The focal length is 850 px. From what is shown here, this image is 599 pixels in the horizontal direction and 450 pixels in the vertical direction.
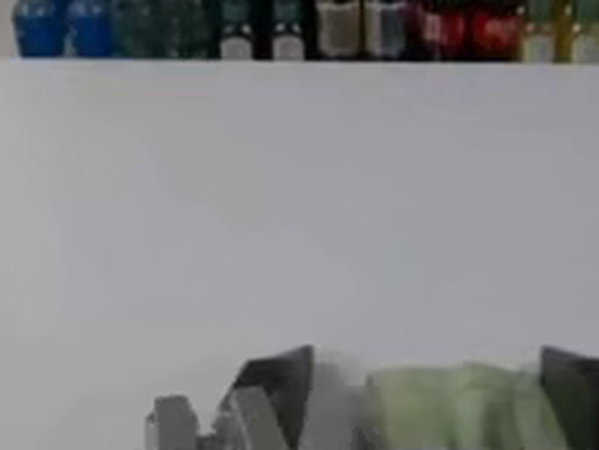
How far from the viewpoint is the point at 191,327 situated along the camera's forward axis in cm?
24.6

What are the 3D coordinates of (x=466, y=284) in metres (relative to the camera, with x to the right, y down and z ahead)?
(0.051, 0.018, 0.254)

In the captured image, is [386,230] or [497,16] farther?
[497,16]

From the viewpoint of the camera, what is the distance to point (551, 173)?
304 mm

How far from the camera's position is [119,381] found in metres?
0.231

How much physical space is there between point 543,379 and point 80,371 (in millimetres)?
122

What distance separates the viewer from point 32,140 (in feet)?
1.127

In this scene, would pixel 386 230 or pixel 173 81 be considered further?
pixel 173 81

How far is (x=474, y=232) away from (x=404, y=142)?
0.212 ft

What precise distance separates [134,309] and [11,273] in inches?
1.78

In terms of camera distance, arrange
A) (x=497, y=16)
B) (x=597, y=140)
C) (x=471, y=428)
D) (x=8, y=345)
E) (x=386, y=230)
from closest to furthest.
(x=471, y=428), (x=8, y=345), (x=386, y=230), (x=597, y=140), (x=497, y=16)

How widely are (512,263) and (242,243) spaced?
0.087 metres

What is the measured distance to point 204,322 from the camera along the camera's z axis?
0.813 ft

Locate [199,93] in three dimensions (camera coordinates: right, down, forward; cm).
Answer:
(-4.2, -5.7, 37.0)

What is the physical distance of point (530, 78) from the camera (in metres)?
0.369

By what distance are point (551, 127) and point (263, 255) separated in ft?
0.448

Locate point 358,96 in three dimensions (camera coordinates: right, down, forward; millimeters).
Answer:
(26, -55, 361)

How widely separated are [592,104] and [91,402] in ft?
0.772

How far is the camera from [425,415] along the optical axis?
0.213 meters

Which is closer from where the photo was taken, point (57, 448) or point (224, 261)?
point (57, 448)

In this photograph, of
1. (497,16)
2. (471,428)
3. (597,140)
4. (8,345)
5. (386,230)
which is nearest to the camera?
(471,428)

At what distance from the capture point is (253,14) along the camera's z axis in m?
1.237

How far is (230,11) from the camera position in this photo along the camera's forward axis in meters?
1.217
